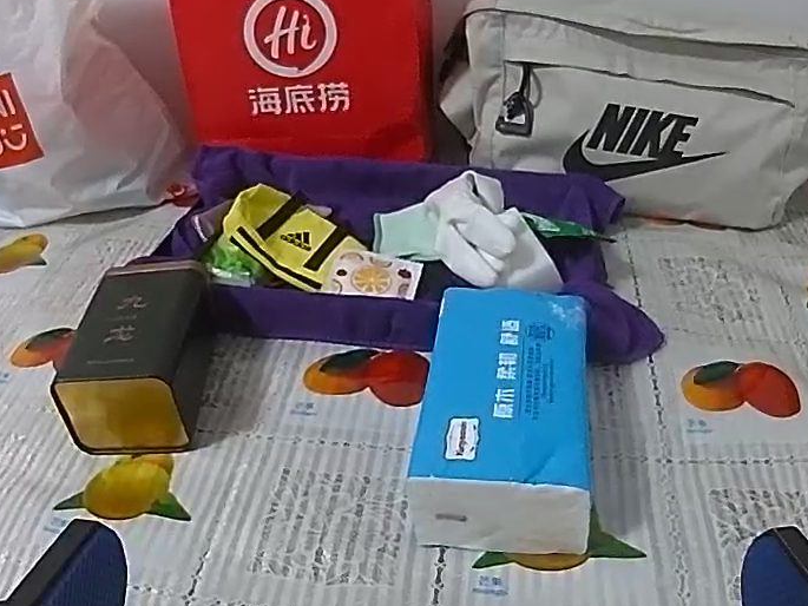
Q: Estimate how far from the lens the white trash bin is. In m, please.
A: not in frame
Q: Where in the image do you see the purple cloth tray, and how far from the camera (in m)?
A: (x=291, y=315), 0.492 meters
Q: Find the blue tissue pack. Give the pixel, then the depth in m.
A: (x=504, y=415), 0.356 meters
